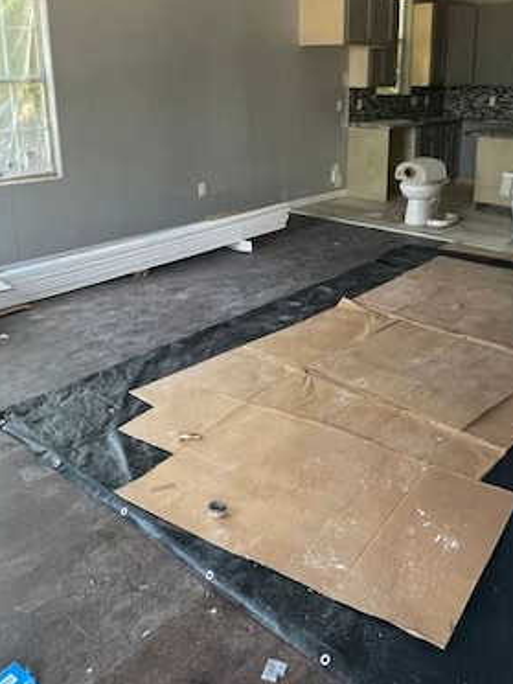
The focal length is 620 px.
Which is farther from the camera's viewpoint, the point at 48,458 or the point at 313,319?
the point at 313,319

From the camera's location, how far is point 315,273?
445 centimetres

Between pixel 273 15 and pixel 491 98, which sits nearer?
pixel 273 15

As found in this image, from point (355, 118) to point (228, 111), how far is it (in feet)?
6.34

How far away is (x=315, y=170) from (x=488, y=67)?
2.72 meters

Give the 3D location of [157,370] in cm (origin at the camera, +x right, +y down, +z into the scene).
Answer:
(-47, 10, 316)

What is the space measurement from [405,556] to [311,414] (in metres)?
0.81

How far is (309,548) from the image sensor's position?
6.54 feet

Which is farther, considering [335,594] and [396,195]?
[396,195]

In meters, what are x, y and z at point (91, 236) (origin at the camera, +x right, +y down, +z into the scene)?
(-1.22, -0.85, 4.72)

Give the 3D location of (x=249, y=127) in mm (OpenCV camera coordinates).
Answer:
(-54, -2029, 5552)

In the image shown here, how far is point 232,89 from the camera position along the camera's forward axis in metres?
5.27

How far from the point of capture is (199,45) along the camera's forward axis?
16.0ft

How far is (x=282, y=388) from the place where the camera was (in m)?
2.88

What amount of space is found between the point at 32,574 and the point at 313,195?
5.13m

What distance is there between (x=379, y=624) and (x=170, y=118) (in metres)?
4.16

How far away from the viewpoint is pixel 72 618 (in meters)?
1.89

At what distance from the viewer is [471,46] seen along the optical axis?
694 centimetres

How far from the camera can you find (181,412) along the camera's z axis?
2.76 m

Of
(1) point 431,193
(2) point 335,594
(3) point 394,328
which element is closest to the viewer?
(2) point 335,594

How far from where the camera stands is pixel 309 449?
2440mm

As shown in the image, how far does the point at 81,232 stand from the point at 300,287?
1717mm

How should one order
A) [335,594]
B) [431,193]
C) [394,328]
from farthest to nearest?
[431,193] → [394,328] → [335,594]
